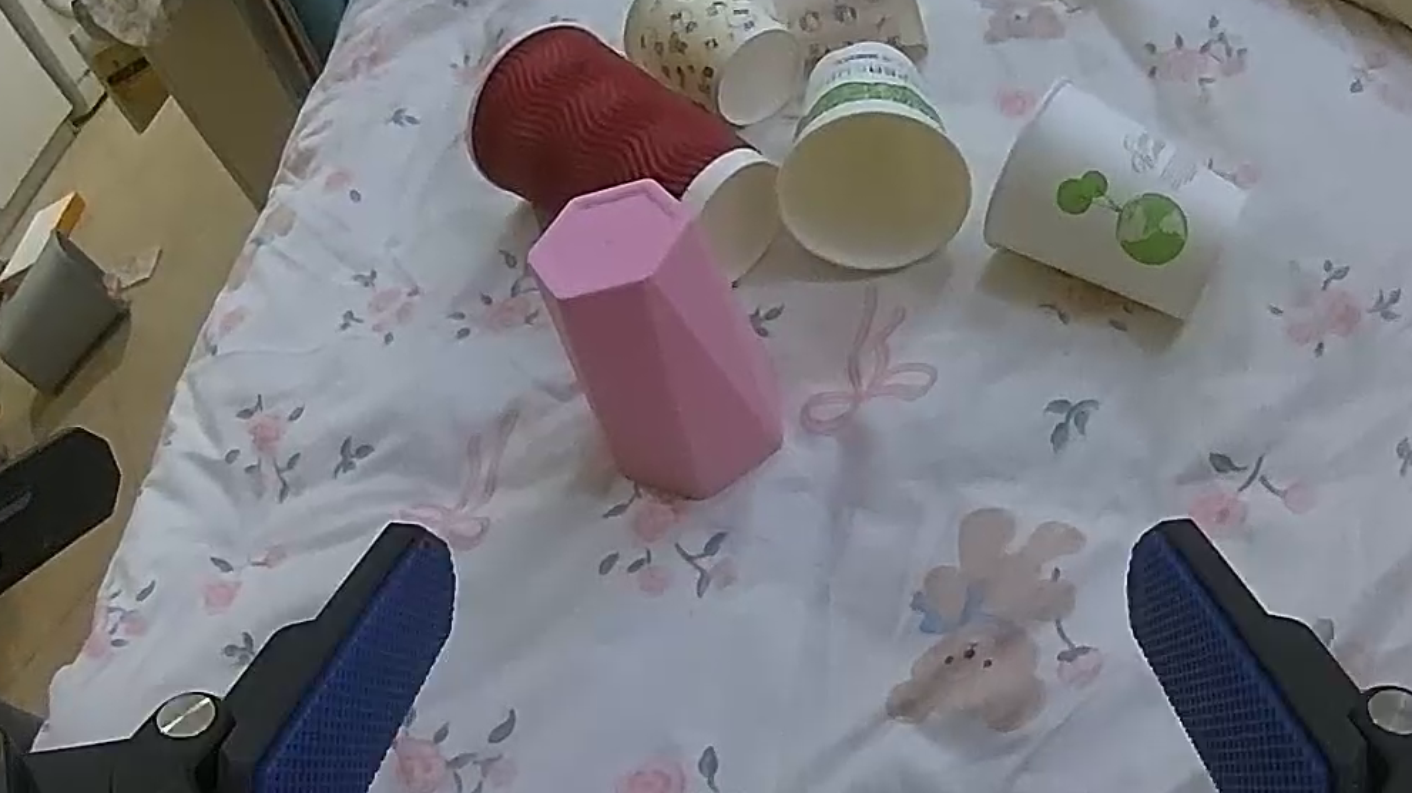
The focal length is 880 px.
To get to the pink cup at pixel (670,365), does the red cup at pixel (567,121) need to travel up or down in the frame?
down

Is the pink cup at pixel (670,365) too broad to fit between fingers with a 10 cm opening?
no

